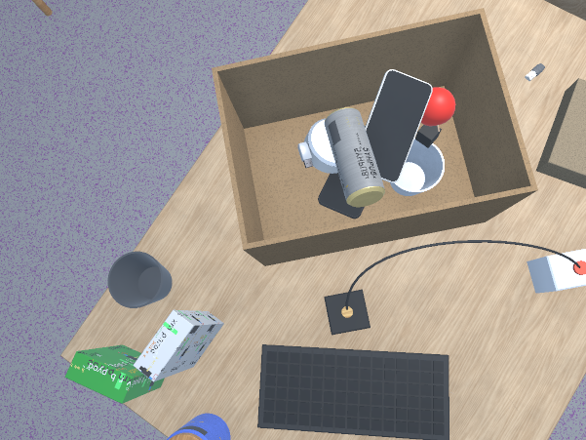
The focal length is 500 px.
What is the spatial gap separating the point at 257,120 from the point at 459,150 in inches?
13.99

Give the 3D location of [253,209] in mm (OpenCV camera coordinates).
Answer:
(-63, -17, 804)

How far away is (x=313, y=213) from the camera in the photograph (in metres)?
0.87

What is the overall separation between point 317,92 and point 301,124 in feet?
0.30

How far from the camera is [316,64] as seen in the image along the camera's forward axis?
2.396ft

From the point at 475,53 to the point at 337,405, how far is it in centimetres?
57.2

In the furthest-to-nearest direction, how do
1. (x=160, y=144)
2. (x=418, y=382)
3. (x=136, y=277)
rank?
(x=160, y=144) → (x=136, y=277) → (x=418, y=382)

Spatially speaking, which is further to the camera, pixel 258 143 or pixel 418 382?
pixel 258 143

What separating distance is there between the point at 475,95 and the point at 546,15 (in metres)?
0.30

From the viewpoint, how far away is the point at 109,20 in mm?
1809

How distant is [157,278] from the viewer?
0.86 metres

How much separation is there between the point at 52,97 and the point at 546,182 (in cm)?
162.3

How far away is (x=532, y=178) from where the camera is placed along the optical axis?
0.63m

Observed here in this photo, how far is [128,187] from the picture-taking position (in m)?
1.68

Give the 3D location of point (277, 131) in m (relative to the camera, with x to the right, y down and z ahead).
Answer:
(-0.028, -0.160, 0.901)

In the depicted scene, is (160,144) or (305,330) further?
(160,144)

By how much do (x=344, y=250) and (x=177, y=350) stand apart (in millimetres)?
331

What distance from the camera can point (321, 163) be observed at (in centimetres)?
77.9

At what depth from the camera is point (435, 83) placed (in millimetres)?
876

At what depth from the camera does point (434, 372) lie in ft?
2.60

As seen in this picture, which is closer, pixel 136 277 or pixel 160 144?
pixel 136 277

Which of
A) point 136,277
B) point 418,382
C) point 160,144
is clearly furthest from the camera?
point 160,144

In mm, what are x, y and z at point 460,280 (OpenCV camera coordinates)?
(278, 100, 831)
